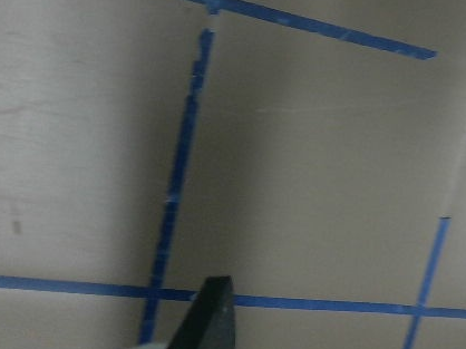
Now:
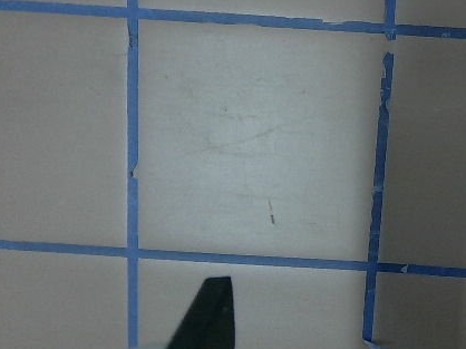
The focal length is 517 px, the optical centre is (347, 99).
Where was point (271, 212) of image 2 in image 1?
[15, 218]
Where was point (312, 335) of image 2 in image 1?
out of view
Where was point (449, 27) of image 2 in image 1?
[288, 12]
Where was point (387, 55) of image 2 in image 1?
[205, 32]
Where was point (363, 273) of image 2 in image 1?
[141, 301]
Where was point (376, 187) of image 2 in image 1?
[170, 197]
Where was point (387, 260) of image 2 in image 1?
[173, 286]
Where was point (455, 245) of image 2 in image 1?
[258, 271]
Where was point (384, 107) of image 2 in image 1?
[193, 98]
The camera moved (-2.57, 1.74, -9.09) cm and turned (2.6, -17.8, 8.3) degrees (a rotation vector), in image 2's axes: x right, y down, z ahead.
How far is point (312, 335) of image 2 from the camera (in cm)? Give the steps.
In image 1: out of view, so can't triangulate
Depth by eye ≈ 53.7 cm
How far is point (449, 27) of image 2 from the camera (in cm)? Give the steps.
In image 1: (288, 12)
Lens distortion: small
With the camera's turn undone = (288, 12) rotated by (-2.6, 17.8, -8.3) degrees = (439, 33)
Parallax in x = 439 − 449 = -10 px
Pixels from centre = 439 − 347 = 92 px
Depth = (focal length × move right − pixels from centre × move ahead) / parallax = (517 × (-2.57) − 92 × (-9.09)) / (-10) = (-1328.69 − (-836.28)) / (-10) = -492.41 / (-10) = 49.2 cm
